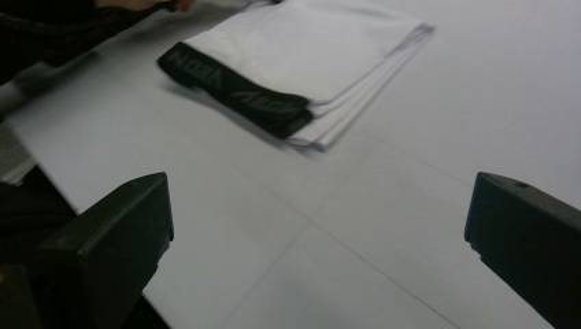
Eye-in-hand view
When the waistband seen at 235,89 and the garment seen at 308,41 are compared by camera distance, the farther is the garment.
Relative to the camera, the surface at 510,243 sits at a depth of 77 mm.
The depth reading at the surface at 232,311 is 185 mm.
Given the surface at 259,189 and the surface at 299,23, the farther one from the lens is the surface at 299,23.
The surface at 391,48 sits 310 mm from the camera.
